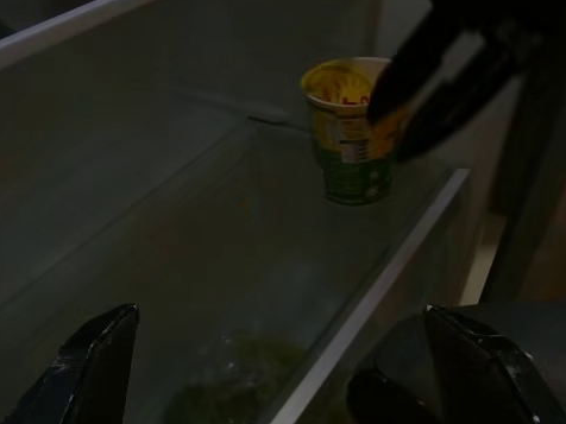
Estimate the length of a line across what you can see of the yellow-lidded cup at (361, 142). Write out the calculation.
Actual size ≈ 12.3 cm
Endpoints: (345, 58), (373, 202)
Size in pixels = √((373 - 345)² + (202 - 58)²) = 147 px
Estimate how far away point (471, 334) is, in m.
0.089
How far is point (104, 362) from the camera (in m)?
0.084
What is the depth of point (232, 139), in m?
0.542
